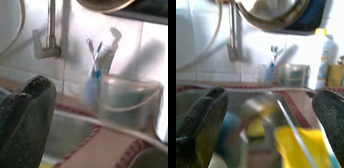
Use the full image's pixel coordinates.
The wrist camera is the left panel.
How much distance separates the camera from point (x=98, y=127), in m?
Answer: 0.457 metres.
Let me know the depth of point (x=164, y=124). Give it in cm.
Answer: 41.0 centimetres.
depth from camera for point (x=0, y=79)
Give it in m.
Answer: 0.709 metres.
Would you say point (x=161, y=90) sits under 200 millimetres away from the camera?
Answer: No.
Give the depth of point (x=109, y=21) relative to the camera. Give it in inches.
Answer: 20.8 inches.
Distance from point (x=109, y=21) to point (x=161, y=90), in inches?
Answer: 8.2 inches.
